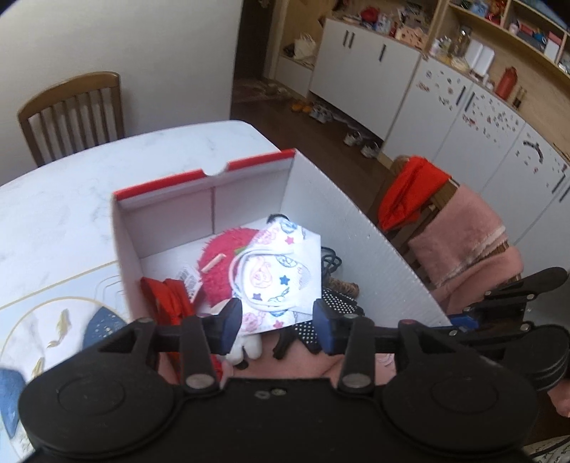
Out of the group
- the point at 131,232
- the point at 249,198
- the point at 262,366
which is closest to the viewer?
the point at 262,366

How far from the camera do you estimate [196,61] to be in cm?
90.8

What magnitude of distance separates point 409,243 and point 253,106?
2157mm

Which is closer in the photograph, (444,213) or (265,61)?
(444,213)

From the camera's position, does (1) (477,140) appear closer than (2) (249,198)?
No

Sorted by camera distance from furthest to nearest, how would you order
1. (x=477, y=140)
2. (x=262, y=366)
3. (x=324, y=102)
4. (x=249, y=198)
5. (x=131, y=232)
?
(x=324, y=102) → (x=477, y=140) → (x=249, y=198) → (x=131, y=232) → (x=262, y=366)

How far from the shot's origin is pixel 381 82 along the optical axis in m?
1.601

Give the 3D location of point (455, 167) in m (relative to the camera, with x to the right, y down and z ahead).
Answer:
(1.112, -0.483, 1.388)

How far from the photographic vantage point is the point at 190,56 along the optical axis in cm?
87.2

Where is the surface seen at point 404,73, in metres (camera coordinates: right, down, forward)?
(0.850, -1.169, 1.409)

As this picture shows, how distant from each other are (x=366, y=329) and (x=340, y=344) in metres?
0.013

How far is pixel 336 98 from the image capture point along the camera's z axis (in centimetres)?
204.7

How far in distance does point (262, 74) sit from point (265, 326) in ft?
10.268

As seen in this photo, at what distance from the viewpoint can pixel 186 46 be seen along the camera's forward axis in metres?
0.827

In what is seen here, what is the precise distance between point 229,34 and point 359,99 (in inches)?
51.35

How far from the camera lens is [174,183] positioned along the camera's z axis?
0.225 metres

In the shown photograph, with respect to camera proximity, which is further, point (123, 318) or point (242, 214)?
point (242, 214)

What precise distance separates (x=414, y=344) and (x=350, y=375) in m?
0.029

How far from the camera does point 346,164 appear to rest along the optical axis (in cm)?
184.6

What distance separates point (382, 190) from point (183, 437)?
2.103 feet

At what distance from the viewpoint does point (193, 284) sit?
24.2 cm

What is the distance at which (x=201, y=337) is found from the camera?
81 mm

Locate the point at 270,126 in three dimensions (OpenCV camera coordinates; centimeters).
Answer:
(-9.2, -95.1, 202.8)
